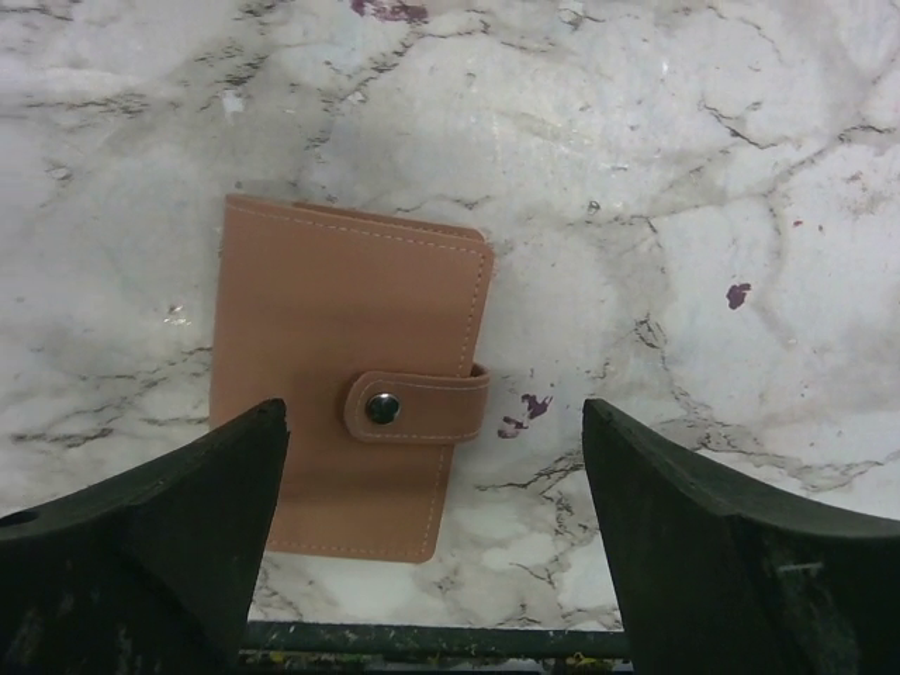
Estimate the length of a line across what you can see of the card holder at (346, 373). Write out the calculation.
Real span ≈ 10.8 cm
Opposite edges: (334, 556), (363, 213)
Span in the image = √((363 − 334)² + (556 − 213)²) = 344 px
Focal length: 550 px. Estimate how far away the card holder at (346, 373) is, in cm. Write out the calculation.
Depth = focal length × real span / span in the image = 550 × 10.8 / 344 = 17.3 cm
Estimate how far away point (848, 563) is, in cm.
4.8
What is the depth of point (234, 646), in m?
0.113
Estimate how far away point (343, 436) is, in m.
0.163
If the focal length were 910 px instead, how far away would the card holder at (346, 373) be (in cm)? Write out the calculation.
Depth = focal length × real span / span in the image = 910 × 10.8 / 344 = 28.6 cm
